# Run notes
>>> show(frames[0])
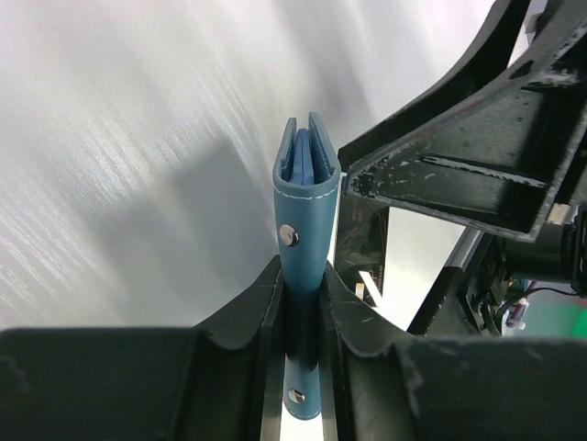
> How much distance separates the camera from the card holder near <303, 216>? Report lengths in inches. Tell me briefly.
The depth of the card holder near <303, 216> is 3.7 inches.
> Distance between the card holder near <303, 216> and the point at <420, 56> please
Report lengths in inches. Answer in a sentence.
A straight line from the card holder near <303, 216> to the point at <420, 56> would be 10.3 inches long.
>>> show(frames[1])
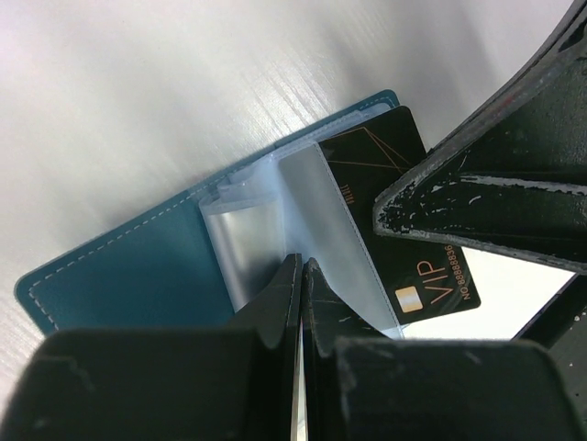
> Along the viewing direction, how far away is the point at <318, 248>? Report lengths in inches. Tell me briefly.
The camera depth at the point at <318, 248> is 6.1 inches.
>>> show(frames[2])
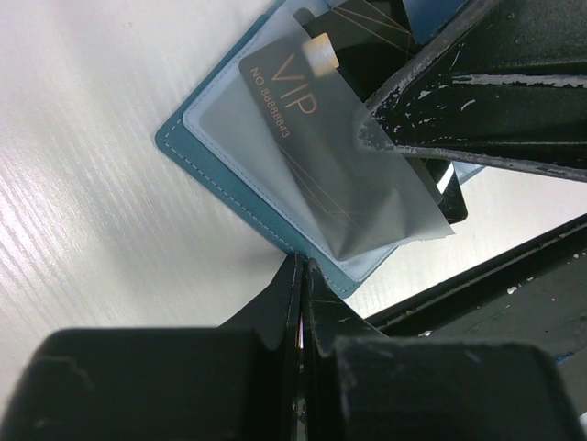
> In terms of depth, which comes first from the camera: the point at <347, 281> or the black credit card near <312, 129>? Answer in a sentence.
Of the point at <347, 281> and the black credit card near <312, 129>, the one in front from the camera's view is the black credit card near <312, 129>.
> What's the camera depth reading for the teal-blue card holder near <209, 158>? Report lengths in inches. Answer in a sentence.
The camera sees the teal-blue card holder near <209, 158> at a depth of 5.1 inches.
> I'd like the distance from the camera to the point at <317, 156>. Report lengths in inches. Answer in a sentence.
The z-distance from the camera to the point at <317, 156> is 5.2 inches.
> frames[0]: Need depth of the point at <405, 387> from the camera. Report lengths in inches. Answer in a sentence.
The range from the camera to the point at <405, 387> is 1.2 inches.
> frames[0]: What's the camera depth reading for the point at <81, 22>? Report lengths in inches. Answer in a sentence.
The estimated depth of the point at <81, 22> from the camera is 5.4 inches.
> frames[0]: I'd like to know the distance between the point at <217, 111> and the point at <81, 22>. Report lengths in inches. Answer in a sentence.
The point at <217, 111> and the point at <81, 22> sit about 2.5 inches from each other.
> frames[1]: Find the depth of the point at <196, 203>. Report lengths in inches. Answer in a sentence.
From the lens, the point at <196, 203> is about 5.5 inches away.
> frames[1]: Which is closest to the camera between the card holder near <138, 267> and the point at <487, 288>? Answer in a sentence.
Looking at the card holder near <138, 267> and the point at <487, 288>, the camera sits closer to the card holder near <138, 267>.
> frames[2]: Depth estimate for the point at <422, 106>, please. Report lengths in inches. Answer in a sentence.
From where the picture was taken, the point at <422, 106> is about 4.2 inches away.
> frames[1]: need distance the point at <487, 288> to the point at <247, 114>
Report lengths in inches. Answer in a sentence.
distance from the point at <487, 288> to the point at <247, 114> is roughly 5.9 inches
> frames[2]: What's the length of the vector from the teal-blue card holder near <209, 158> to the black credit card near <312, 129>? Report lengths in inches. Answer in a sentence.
Measured point to point, the teal-blue card holder near <209, 158> and the black credit card near <312, 129> are 1.5 inches apart.
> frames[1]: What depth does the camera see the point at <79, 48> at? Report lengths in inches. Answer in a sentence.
The point at <79, 48> has a depth from the camera of 4.9 inches.
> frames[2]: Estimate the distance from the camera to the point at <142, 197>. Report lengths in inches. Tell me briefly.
The point at <142, 197> sits 5.0 inches from the camera.
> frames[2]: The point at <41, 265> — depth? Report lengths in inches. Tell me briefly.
The depth of the point at <41, 265> is 4.8 inches.
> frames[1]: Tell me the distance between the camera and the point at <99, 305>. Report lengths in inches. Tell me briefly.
The point at <99, 305> is at a depth of 5.3 inches.
